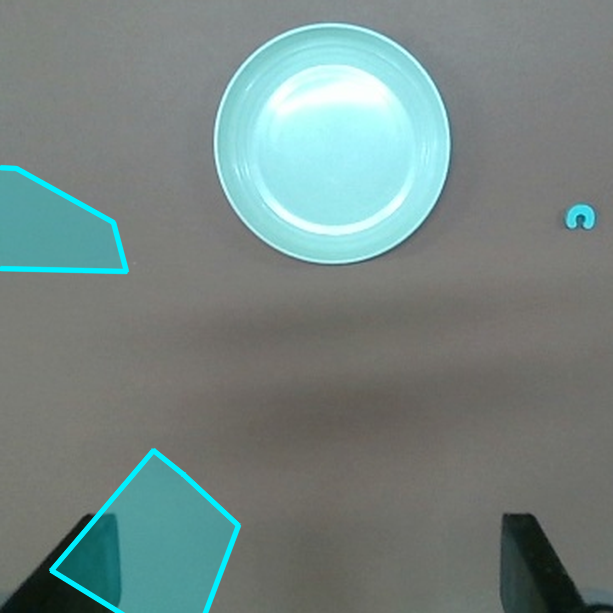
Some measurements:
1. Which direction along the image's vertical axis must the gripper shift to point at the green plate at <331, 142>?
Up, in its own frame.
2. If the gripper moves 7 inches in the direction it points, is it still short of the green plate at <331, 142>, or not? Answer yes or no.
yes
